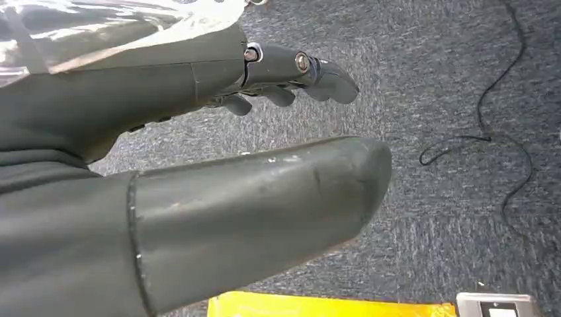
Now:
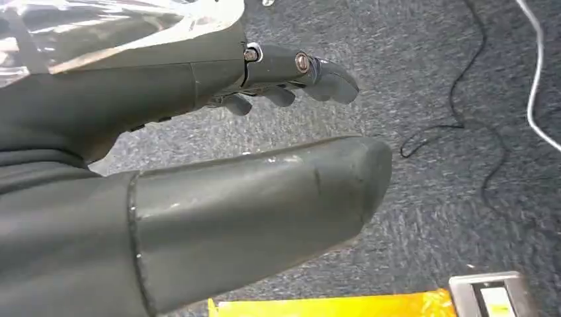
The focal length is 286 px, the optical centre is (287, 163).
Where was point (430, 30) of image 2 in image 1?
[465, 33]
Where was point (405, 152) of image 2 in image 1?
[424, 160]
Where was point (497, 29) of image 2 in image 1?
[538, 38]
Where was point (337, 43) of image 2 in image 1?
[363, 39]
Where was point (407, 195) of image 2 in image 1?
[422, 204]
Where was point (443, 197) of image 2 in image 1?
[459, 210]
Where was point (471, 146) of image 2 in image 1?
[495, 161]
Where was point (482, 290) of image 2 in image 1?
[490, 310]
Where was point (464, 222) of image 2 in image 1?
[479, 239]
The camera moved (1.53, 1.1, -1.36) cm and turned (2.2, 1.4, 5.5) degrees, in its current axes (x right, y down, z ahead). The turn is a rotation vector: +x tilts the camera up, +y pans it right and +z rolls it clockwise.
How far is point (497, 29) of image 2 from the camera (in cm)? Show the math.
In image 1: (538, 38)
Lens distortion: small
Corrected for the turn = (538, 38) rotated by (-2.2, -1.4, -5.5) degrees = (510, 31)
Shift in x = 510 - 497 = 13 px
Pixels from centre = 510 - 287 = 223 px
Depth = (focal length * move right - pixels from centre * move ahead) / shift = (286 * 1.53 - 223 * (-1.36)) / 13 = (437.58 - (-303.28)) / 13 = 740.86 / 13 = 57.0 cm
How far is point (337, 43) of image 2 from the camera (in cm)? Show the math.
In image 1: (363, 39)
Lens distortion: small
Corrected for the turn = (363, 39) rotated by (-2.2, -1.4, -5.5) degrees = (343, 46)
Shift in x = 343 - 337 = 6 px, too small to triangulate
Estimated depth: about 71.1 cm
